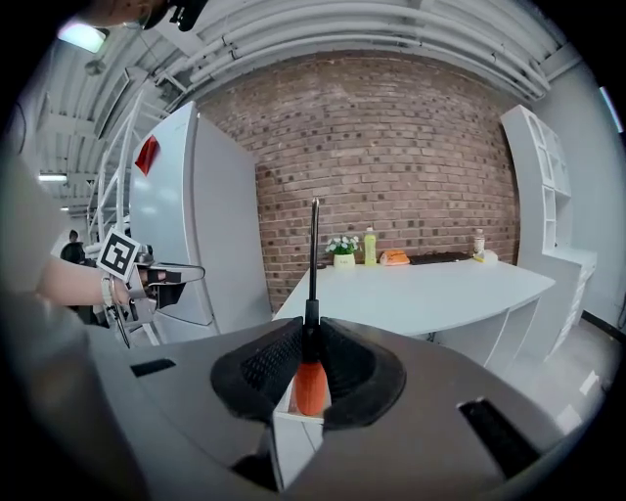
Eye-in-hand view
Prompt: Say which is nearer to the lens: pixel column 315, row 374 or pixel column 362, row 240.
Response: Pixel column 315, row 374.

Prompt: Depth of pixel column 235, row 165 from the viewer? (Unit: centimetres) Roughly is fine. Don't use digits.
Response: Sixty-five centimetres.

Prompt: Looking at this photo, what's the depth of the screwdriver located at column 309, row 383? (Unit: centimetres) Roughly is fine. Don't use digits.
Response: Ten centimetres.

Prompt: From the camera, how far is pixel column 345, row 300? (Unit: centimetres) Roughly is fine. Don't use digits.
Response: Forty-eight centimetres.

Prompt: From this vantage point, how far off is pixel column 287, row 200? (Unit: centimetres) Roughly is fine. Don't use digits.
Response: Ninety-two centimetres.

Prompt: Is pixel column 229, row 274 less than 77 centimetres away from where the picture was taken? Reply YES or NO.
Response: YES.

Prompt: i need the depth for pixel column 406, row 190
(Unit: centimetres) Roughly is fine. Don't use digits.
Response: Seventy-nine centimetres.

